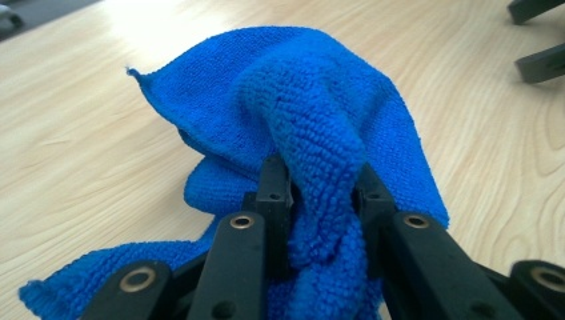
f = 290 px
What distance separates point (37, 103) from the camera? -> 0.244 m
Depth-wise, which is further back, point (499, 222) or point (413, 243)? -> point (499, 222)
As seen in the photo, which lies farther from the camera: point (27, 100) or point (93, 179)? -> point (27, 100)
How far into the scene is point (80, 164), counting from the camera? -> 0.205 m
depth of point (305, 160) -> 0.087 m
Compute the norm of the vector from point (499, 222) to point (413, 243). -> 0.149 m
Please estimate how far point (305, 160) lies from point (37, 103). -> 0.271 m
